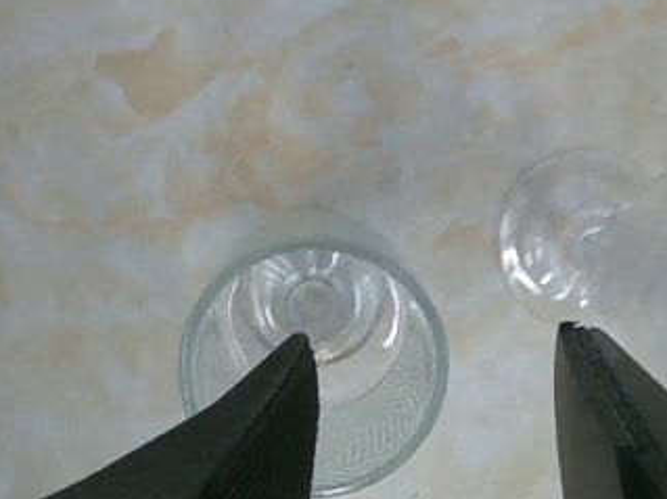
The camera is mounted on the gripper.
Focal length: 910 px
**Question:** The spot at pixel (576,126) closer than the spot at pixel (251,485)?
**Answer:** no

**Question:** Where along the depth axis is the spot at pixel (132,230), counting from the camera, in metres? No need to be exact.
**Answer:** 0.34

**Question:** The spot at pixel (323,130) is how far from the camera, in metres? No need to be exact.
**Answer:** 0.34

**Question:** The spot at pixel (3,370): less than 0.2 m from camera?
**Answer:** no

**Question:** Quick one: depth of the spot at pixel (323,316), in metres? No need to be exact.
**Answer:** 0.34

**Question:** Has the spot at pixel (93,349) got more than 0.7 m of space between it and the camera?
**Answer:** no

